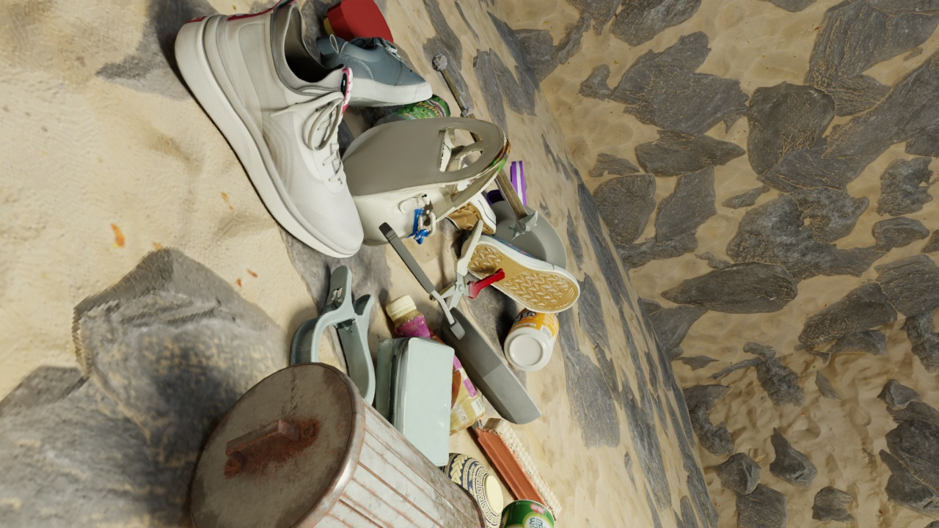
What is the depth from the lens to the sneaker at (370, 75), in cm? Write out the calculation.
Edges: (317, 39), (432, 94)
True size across the view ≈ 17.1 cm
Apparent size = √((432 - 317)² + (94 - 39)²) = 127 px
Focal length ≈ 670 px
Depth = focal length · true size / apparent size = 670 · 17.1 / 127 = 90.2 cm
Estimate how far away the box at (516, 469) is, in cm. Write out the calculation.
Edges: (492, 417), (555, 520)
True size across the view ≈ 16.0 cm
Apparent size = √((555 - 492)² + (520 - 417)²) = 121 px
Depth = focal length · true size / apparent size = 670 · 16.0 / 121 = 88.6 cm
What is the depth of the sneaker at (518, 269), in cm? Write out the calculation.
Edges: (471, 254), (577, 300)
True size across the view ≈ 19.5 cm
Apparent size = √((577 - 471)² + (300 - 254)²) = 116 px
Depth = focal length · true size / apparent size = 670 · 19.5 / 116 = 112.6 cm
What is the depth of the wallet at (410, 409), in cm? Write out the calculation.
Edges: (441, 343), (434, 465)
True size across the view ≈ 12.6 cm
Apparent size = √((441 - 434)² + (465 - 343)²) = 122 px
Depth = focal length · true size / apparent size = 670 · 12.6 / 122 = 69.2 cm
